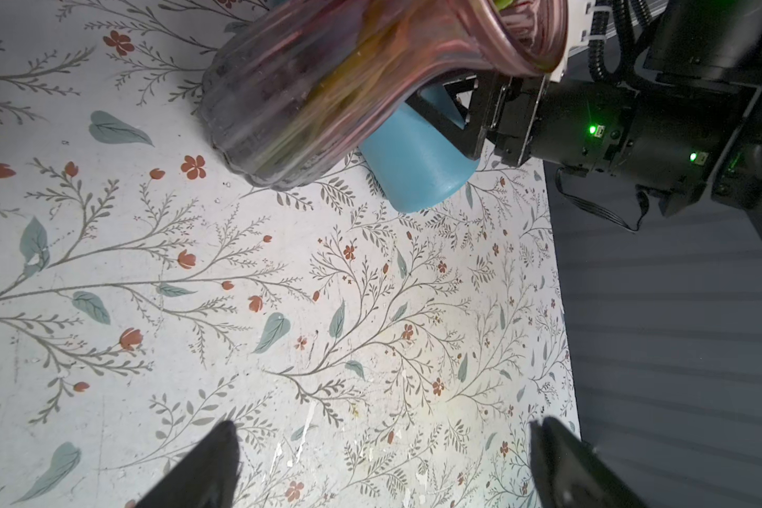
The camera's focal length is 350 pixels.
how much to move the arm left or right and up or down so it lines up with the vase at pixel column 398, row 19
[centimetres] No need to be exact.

0 centimetres to the right / 10 centimetres up.

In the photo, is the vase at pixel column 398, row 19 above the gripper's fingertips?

Yes.

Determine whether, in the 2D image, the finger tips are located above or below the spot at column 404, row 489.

Above.

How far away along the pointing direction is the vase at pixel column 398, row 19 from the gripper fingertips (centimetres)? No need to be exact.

9 centimetres.

